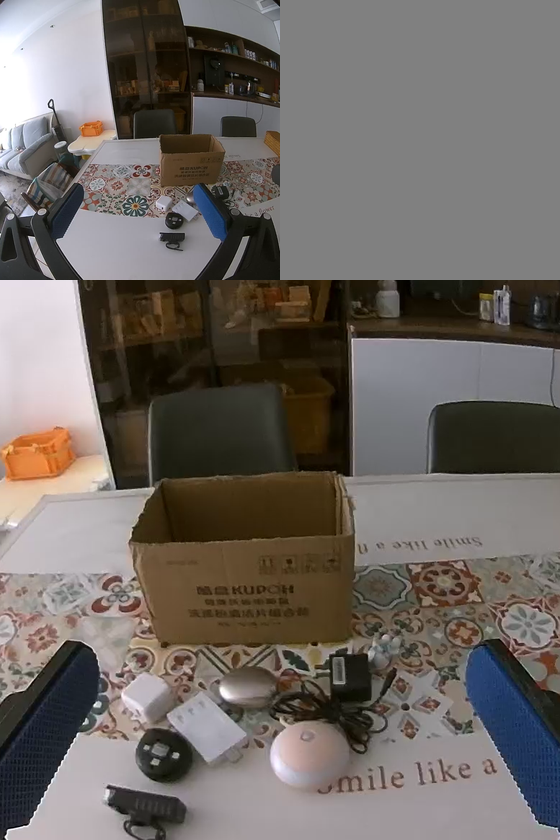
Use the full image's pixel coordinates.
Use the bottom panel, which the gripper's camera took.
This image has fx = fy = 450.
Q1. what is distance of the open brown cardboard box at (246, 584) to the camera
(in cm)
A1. Maybe 46.2 cm.

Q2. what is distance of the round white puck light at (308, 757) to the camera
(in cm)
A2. Maybe 34.7 cm.

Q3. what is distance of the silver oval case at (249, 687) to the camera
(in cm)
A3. Maybe 42.9 cm.

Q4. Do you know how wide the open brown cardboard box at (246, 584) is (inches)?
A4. 9.1 in or so.

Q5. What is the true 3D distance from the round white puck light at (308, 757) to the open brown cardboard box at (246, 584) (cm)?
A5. It's about 19.0 cm.

